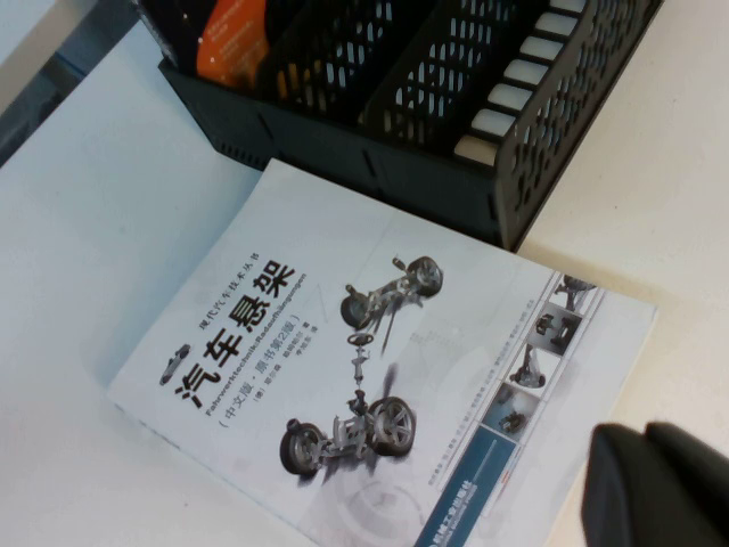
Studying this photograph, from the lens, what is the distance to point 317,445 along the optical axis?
1.219 ft

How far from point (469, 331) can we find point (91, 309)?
0.273m

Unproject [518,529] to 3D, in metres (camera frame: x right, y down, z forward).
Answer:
(0.076, 0.113, 0.327)

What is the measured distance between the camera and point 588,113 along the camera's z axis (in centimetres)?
45.0

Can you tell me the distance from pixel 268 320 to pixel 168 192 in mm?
169

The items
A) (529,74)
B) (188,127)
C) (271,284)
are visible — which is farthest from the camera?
(188,127)

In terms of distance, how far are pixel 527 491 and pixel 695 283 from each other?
0.160 meters

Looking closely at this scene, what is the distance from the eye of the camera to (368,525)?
0.345m

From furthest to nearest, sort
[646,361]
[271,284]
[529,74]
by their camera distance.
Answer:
[529,74]
[271,284]
[646,361]

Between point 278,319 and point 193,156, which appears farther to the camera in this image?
point 193,156

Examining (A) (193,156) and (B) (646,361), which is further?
(A) (193,156)

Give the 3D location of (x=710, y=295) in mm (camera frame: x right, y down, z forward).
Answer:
(197, 2, 386)

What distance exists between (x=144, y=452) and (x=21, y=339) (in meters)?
0.143

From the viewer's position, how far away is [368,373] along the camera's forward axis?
383 millimetres

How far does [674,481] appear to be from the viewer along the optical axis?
92mm

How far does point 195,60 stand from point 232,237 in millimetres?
116

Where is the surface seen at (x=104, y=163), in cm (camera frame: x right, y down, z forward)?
(-20.5, -10.4, 55.6)

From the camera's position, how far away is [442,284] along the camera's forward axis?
39.6 centimetres

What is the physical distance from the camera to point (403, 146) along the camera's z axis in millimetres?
374

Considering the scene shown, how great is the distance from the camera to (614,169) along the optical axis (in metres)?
0.439

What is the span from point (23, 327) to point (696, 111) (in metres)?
0.482

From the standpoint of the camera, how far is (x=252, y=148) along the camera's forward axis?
0.487 m
